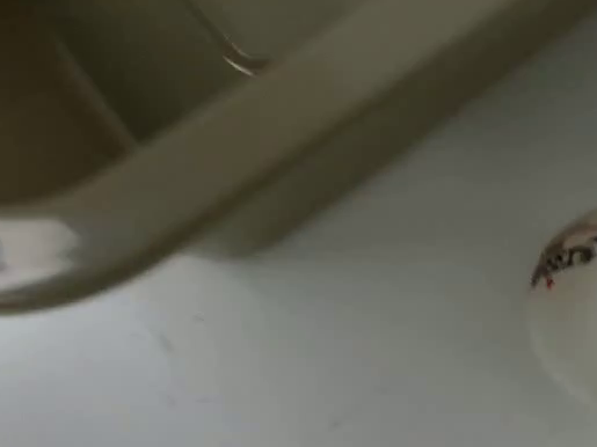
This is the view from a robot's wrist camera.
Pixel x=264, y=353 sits 9.4 inches from the camera.
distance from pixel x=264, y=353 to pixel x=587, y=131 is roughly 3.6 inches
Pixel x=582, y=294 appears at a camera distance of 7.4 inches.
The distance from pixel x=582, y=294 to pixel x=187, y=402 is 3.7 inches.
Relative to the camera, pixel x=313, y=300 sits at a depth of 9.5 inches.
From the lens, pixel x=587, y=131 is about 9.7 inches away.
